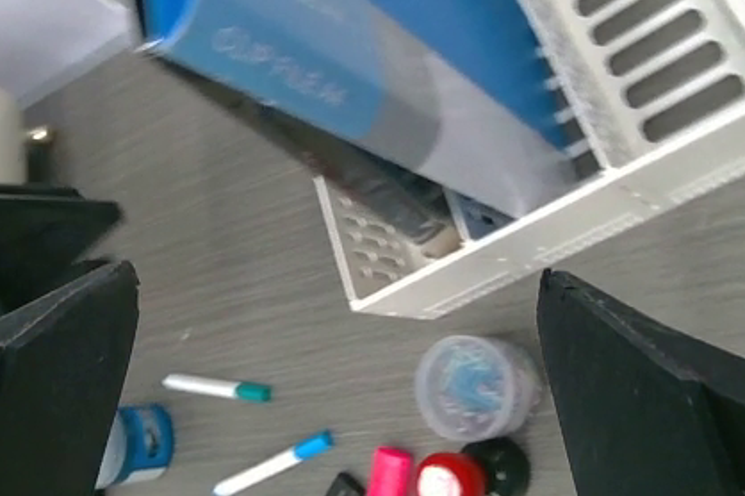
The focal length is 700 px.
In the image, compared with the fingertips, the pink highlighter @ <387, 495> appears lower.
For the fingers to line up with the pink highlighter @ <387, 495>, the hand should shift 3.0 centimetres right.
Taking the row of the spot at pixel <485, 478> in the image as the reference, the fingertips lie above it.
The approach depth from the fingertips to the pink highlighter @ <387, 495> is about 5.8 centimetres.
